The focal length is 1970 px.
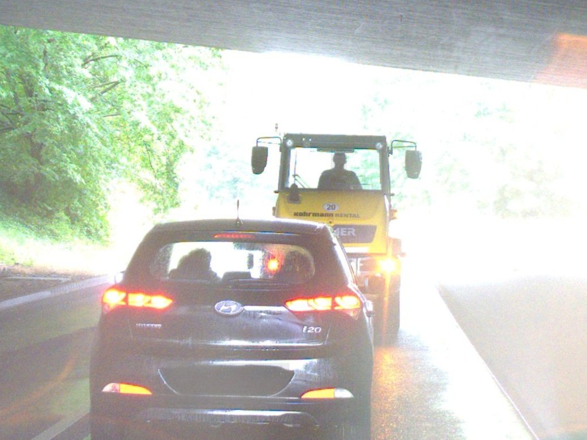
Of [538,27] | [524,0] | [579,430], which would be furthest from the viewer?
[538,27]

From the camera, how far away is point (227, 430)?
36.7 ft

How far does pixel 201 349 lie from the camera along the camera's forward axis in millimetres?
11259

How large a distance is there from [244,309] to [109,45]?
122 ft

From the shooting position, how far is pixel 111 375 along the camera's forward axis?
11252 millimetres

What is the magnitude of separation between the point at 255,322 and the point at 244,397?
1.39ft

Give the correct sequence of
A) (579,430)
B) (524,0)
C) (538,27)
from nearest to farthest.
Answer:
(579,430) → (524,0) → (538,27)

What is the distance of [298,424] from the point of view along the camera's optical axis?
11243 millimetres

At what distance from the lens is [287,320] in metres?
11.3

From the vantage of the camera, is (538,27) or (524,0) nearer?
(524,0)

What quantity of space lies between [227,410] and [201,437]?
0.22m

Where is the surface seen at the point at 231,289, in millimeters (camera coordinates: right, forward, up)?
(-356, 11326, -398)

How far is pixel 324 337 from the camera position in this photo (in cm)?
1121

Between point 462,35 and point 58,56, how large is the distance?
1042cm

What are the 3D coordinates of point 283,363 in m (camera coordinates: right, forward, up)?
(-0.06, 11.23, -0.82)

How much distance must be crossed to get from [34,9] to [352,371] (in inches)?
1078

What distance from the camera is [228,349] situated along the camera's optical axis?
443 inches

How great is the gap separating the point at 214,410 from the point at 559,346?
10.2 meters

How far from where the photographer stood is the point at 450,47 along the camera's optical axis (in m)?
41.3

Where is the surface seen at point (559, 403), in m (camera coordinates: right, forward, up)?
(1.99, 14.77, -1.37)

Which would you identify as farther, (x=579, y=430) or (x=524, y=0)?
(x=524, y=0)

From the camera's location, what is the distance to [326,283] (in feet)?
37.1
